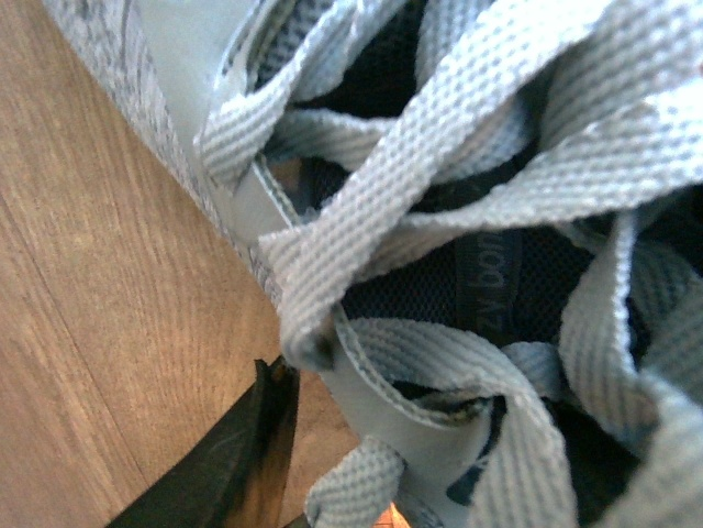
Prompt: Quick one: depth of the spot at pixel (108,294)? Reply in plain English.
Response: Maybe 15.0 cm.

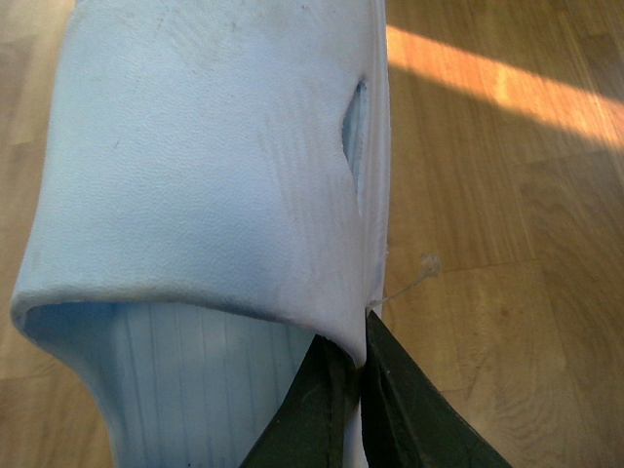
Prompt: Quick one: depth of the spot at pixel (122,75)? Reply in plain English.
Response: Maybe 7.6 cm.

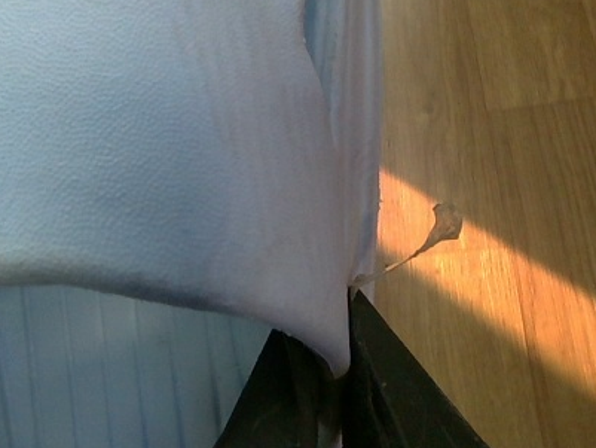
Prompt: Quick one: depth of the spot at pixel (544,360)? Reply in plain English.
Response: Maybe 45.6 cm.

